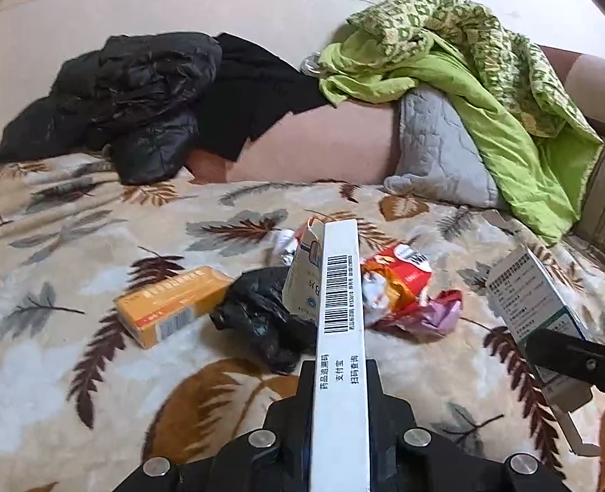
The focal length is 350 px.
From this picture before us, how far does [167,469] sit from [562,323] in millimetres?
173

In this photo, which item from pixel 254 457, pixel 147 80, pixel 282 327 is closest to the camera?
pixel 254 457

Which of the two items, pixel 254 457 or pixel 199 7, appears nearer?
pixel 254 457

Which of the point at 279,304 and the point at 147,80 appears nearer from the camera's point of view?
the point at 279,304

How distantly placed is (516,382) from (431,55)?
2.666 ft

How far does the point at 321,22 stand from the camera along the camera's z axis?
2.857 ft

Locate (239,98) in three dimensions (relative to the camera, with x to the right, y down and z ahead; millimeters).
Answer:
(-138, -315, 684)

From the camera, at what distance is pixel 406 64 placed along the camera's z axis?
2.480 ft

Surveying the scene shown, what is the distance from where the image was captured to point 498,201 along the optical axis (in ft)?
2.265

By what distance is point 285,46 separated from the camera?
2.886 feet

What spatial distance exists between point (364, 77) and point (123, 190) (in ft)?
1.962

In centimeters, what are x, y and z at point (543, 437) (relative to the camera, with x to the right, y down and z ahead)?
(19.8, 15.6, 20.2)

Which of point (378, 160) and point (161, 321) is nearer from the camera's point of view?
point (161, 321)

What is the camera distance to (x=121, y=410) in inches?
7.78

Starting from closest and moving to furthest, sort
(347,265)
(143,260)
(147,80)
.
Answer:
(347,265) < (143,260) < (147,80)

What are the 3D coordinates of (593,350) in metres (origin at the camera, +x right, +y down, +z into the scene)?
(0.126, 0.042, 0.106)

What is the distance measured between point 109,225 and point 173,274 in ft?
0.494

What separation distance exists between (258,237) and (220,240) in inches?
2.01

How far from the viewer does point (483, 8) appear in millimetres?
678

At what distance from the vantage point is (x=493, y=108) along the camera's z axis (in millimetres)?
685

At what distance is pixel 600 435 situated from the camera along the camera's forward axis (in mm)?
198

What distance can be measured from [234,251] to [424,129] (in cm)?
53.9

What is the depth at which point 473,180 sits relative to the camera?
26.74 inches
